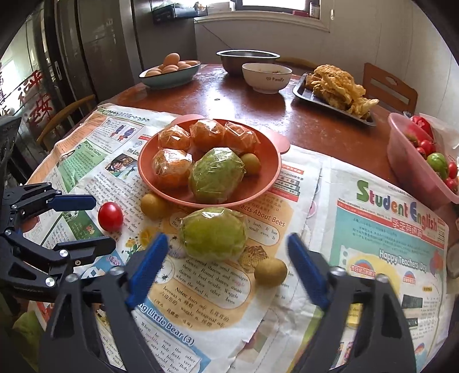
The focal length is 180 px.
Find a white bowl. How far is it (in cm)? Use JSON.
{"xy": [266, 78], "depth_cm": 29.9}
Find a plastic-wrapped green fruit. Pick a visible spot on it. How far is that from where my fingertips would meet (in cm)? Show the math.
Where the fingertips would meet: at (228, 237), depth ≈ 12.9 cm
Plastic-wrapped green fruit: at (212, 233), depth ≈ 11.3 cm
Ahead = object depth − fingertip depth = 11.3 − 12.9 = -1.6 cm
Right of the fingertips ≈ -1.1 cm
Down from the fingertips ≈ -0.7 cm
Total distance = √(ahead² + right² + down²) = √((-1.6)² + (-1.1)² + (-0.7)²) = 2.1 cm
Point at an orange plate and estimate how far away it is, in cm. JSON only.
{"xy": [252, 187], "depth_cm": 17.1}
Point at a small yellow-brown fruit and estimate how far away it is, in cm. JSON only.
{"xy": [270, 272], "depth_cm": 11.2}
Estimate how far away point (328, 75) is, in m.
0.291
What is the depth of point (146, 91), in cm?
41.0
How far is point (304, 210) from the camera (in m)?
0.161
